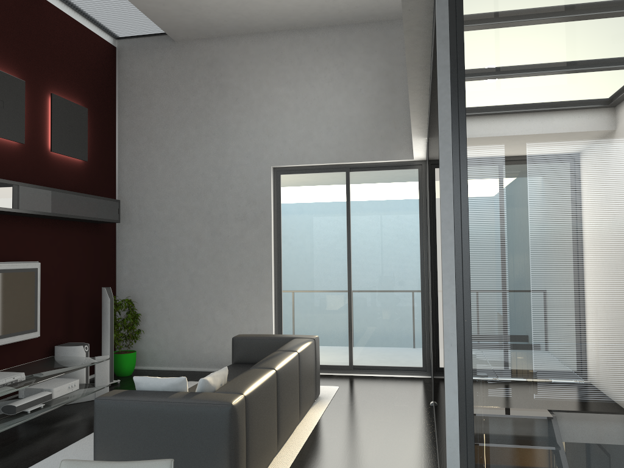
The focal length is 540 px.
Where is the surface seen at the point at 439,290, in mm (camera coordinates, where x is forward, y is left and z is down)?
(2806, -663, 296)

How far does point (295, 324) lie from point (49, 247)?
3116 millimetres

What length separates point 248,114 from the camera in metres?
7.22

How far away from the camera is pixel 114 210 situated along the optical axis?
22.9 feet

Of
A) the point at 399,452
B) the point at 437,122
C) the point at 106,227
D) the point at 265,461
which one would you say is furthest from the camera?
the point at 106,227

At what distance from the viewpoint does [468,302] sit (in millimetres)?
2204

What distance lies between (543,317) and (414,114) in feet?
9.11

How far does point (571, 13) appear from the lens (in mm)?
2169

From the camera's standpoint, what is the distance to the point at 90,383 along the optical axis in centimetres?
597

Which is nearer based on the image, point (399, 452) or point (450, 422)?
point (450, 422)

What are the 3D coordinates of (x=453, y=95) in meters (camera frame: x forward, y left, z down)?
(2.25, -0.59, -0.58)

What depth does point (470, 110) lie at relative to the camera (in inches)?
88.0

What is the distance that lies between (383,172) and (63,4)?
4.41m

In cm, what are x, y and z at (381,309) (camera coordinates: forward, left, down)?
(690, -88, 96)

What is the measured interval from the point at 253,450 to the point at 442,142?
2.35m

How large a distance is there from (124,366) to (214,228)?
210 centimetres

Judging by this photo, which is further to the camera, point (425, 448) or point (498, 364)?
point (425, 448)

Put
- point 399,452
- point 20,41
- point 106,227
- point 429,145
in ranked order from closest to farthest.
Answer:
point 399,452 < point 429,145 < point 20,41 < point 106,227

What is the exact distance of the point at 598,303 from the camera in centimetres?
211

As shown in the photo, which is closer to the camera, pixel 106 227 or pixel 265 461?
pixel 265 461

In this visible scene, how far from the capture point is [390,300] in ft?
22.6

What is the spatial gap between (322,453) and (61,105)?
494 cm

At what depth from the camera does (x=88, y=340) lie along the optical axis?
686 centimetres
